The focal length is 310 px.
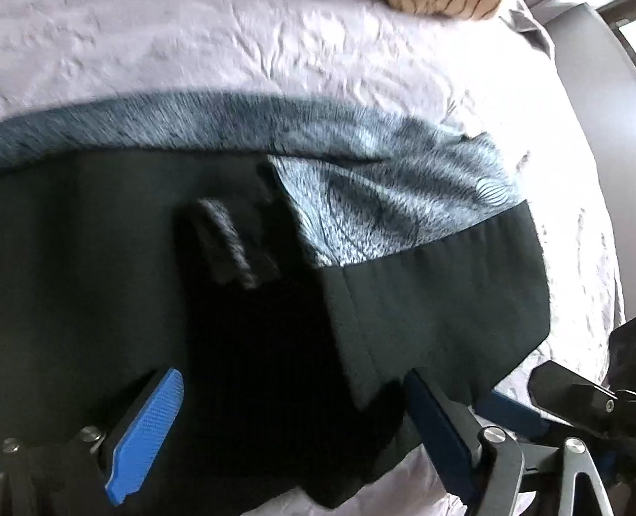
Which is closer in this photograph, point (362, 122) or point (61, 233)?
point (61, 233)

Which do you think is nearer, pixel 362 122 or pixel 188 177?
pixel 188 177

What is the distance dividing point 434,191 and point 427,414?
4.48 inches

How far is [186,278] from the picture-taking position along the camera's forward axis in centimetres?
11.8

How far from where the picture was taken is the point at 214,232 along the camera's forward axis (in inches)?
4.75

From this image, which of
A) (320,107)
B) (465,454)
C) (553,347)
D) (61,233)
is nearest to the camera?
(465,454)

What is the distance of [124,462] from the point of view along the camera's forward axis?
54 millimetres

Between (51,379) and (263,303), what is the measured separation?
94mm

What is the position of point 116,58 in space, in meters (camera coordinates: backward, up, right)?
(-0.127, 0.121, -0.113)

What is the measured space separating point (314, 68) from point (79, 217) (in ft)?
0.54

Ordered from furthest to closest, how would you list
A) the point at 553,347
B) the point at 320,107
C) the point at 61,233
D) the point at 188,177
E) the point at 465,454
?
the point at 553,347 > the point at 320,107 > the point at 188,177 > the point at 61,233 > the point at 465,454

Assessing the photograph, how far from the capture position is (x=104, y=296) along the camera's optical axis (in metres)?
0.10

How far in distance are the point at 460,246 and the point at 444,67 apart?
199 millimetres

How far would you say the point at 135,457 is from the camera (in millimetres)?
61

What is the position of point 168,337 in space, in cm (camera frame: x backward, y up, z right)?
(-10.9, -3.0, -5.8)

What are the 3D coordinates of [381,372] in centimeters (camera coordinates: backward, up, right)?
(-11.6, -4.5, 2.6)

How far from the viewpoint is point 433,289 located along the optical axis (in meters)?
0.14

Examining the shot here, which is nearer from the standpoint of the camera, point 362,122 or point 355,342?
point 355,342

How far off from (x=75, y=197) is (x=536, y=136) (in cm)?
46.0

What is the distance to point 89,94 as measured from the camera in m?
0.12

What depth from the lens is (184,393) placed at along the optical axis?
0.11 meters

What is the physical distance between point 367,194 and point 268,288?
62 mm

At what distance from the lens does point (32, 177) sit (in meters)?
0.09
